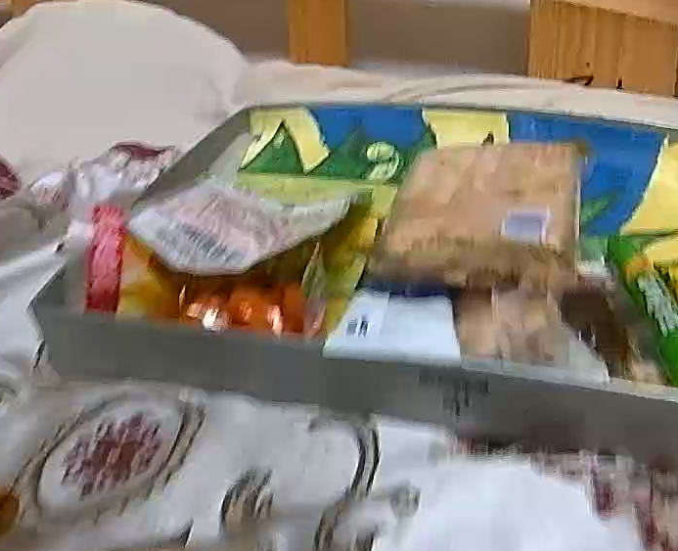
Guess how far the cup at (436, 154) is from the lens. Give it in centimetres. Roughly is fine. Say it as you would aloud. Not visible.
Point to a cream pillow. (85, 60)
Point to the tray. (458, 390)
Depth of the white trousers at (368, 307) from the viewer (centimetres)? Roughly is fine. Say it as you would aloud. Not found.
